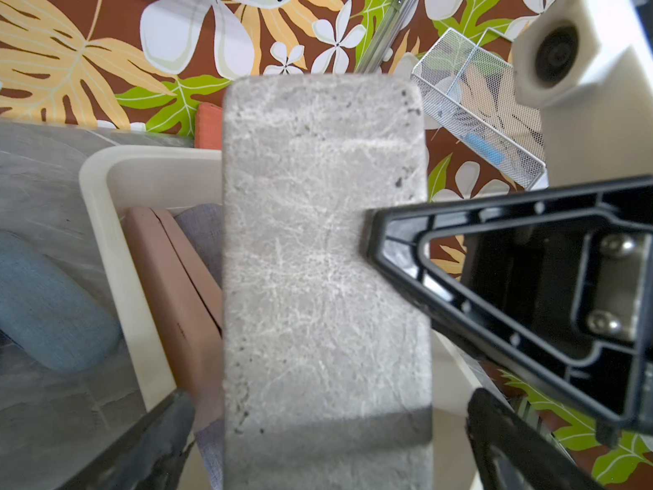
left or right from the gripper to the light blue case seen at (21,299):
Left
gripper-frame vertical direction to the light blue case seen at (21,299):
Down
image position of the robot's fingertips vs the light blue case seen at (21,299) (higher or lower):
Lower
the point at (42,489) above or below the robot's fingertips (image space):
Below
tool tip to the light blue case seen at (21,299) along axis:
13 centimeters
